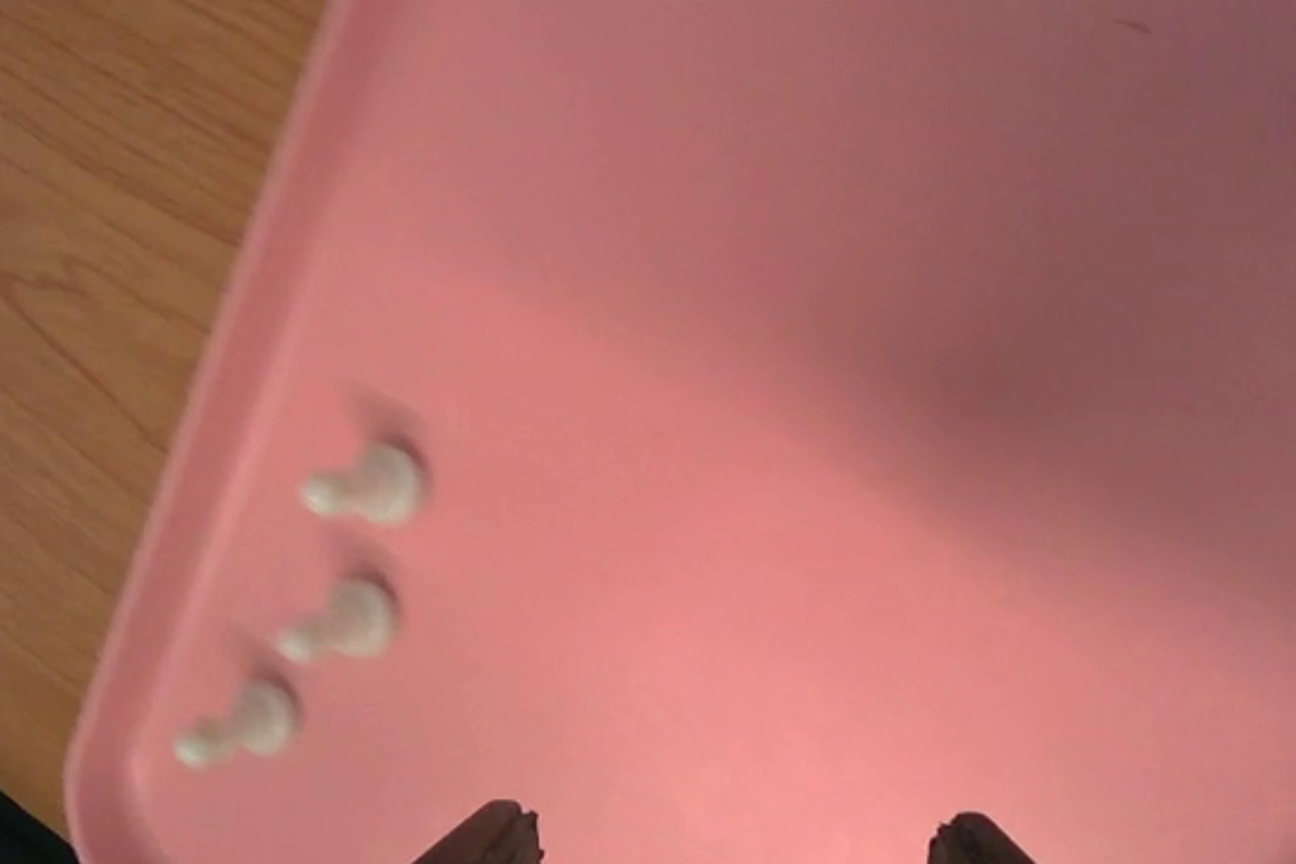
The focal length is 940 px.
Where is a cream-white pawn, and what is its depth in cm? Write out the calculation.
Position in the image: (355, 625)
Opposite edges: (334, 590), (339, 652)
Apparent size = sqrt((339 - 334)**2 + (652 - 590)**2) = 62 px
Actual size ~ 1.3 cm
Depth = focal length * actual size / apparent size = 940 * 1.3 / 62 = 19.7 cm
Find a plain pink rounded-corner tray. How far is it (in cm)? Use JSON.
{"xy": [935, 376], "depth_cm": 15.6}
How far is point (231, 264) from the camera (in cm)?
19.4
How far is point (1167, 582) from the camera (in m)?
0.150
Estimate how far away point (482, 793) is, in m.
0.191
